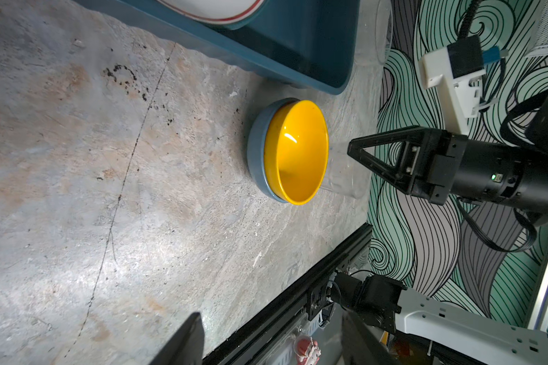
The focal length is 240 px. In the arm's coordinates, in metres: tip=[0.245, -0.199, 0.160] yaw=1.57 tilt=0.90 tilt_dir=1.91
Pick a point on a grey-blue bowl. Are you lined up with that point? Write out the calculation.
Grey-blue bowl: at (260, 127)
Where the gripper would land if it went straight down: (124, 229)
Offset right in the image ≈ 0.125 m
Offset up in the image ≈ 0.078 m
Image right, in the arm's axes = (cos(yaw), sin(yaw)) = (cos(1.57), sin(1.57)) = (0.001, 1.000)
Image up, in the arm's axes = (-sin(yaw), cos(yaw)) = (-1.000, 0.001)
Move = offset right × image right + offset up × image up = 0.125 × (0.001, 1.000) + 0.078 × (-1.000, 0.001) = (-0.078, 0.125) m
New position = tip + move = (0.245, -0.199) + (-0.078, 0.125) = (0.167, -0.074) m
Distance to move = √((-0.078)² + 0.125²) = 0.147 m
Lined up (within 0.02 m)? 0.147 ≥ 0.02, so no
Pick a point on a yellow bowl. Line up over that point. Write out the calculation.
Yellow bowl: at (297, 134)
Where the gripper would land if it went straight down: (124, 229)
Offset right in the image ≈ 0.202 m
Offset up in the image ≈ 0.072 m
Image right, in the arm's axes = (cos(yaw), sin(yaw)) = (cos(1.57), sin(1.57)) = (0.001, 1.000)
Image up, in the arm's axes = (-sin(yaw), cos(yaw)) = (-1.000, 0.001)
Move = offset right × image right + offset up × image up = 0.202 × (0.001, 1.000) + 0.072 × (-1.000, 0.001) = (-0.072, 0.202) m
New position = tip + move = (0.245, -0.199) + (-0.072, 0.202) = (0.173, 0.003) m
Distance to move = √((-0.072)² + 0.202²) = 0.214 m
Already lined up (within 0.02 m)? 0.214 ≥ 0.02, so no
